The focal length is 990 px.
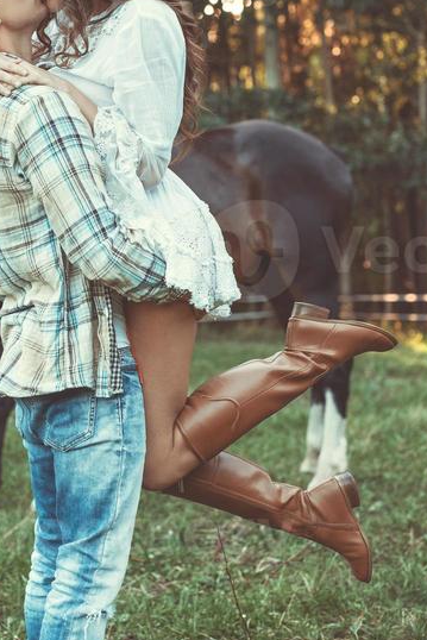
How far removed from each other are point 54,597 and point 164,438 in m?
0.40

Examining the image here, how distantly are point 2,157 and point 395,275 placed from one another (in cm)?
1427

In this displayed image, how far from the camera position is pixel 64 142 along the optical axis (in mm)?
1859

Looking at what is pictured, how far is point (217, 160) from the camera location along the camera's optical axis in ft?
18.0

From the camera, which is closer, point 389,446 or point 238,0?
point 389,446

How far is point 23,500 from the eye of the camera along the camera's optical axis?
4.80 meters

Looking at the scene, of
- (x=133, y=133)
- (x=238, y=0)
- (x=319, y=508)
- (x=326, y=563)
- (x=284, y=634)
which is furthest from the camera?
(x=238, y=0)

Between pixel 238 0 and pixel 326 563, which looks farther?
pixel 238 0

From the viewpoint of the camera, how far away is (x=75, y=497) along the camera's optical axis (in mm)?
2012

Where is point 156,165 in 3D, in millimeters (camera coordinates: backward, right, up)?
(-1997, -116, 314)

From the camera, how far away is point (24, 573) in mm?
3570

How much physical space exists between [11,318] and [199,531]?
7.79 feet

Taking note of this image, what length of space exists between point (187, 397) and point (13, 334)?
0.41m

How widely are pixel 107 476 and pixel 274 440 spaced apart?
394 cm

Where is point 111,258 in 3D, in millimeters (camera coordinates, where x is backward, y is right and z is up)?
(-1876, -195, 117)

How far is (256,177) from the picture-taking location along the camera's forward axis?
18.1ft

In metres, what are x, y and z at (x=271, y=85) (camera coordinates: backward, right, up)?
(-12.20, 0.72, 2.91)

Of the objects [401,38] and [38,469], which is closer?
[38,469]

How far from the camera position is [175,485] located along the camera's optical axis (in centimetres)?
221

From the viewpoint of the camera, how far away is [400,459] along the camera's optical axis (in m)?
5.28

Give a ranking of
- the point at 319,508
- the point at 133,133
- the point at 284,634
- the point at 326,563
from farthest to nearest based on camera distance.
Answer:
the point at 326,563
the point at 284,634
the point at 319,508
the point at 133,133

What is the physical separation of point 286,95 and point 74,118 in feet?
33.2

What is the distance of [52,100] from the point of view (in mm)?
1879
